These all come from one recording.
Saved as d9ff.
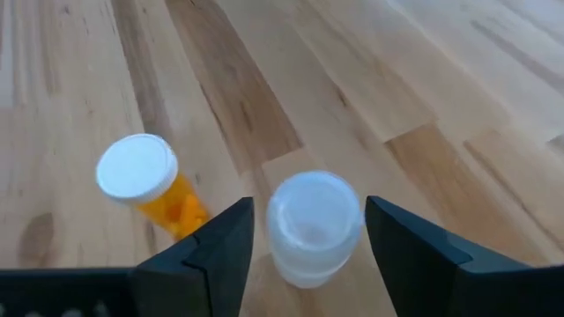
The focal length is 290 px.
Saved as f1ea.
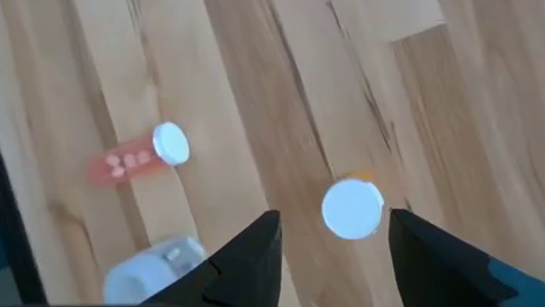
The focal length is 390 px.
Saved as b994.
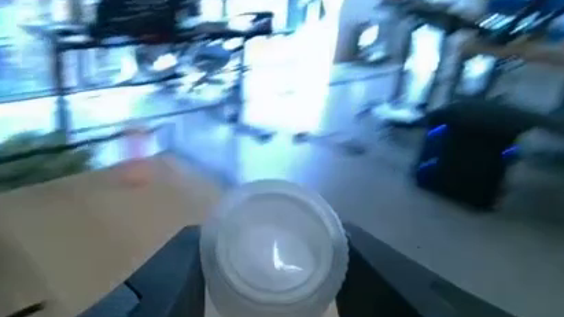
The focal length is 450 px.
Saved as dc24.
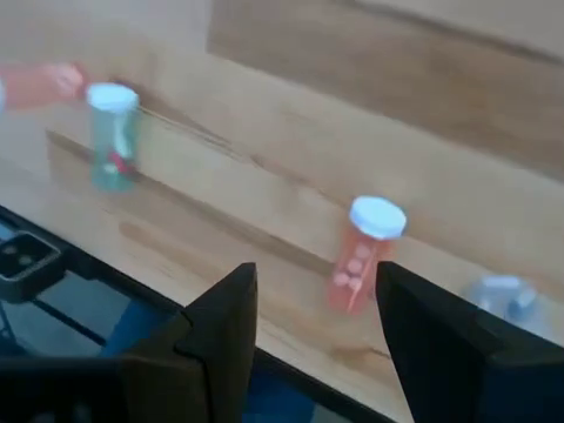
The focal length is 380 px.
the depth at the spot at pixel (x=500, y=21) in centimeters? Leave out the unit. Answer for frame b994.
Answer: 330.1
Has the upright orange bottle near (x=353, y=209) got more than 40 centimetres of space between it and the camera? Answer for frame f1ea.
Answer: No.
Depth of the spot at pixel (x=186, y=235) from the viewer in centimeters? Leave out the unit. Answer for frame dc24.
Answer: 26.1
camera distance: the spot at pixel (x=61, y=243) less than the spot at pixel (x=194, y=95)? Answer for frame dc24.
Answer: No.
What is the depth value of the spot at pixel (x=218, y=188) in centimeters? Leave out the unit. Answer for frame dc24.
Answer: 23.5
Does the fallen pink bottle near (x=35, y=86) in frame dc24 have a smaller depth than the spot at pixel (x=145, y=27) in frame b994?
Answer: Yes.
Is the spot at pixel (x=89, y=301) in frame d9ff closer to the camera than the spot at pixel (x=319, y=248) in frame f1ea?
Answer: Yes.
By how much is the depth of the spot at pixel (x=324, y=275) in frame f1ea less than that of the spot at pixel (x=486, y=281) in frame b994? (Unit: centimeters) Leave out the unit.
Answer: 185.1
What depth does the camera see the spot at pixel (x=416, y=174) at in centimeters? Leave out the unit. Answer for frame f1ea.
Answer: 21.9
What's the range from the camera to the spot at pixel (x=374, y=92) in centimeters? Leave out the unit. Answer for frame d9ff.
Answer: 19.9
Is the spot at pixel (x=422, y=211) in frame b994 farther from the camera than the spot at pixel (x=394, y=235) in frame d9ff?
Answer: Yes.
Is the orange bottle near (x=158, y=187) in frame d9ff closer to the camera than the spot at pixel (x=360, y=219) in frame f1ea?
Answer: Yes.
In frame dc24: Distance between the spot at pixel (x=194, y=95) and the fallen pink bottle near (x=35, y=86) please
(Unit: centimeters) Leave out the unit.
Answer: 8.8
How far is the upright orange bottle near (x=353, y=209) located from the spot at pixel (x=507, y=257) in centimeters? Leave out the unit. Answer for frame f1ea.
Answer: 11.3
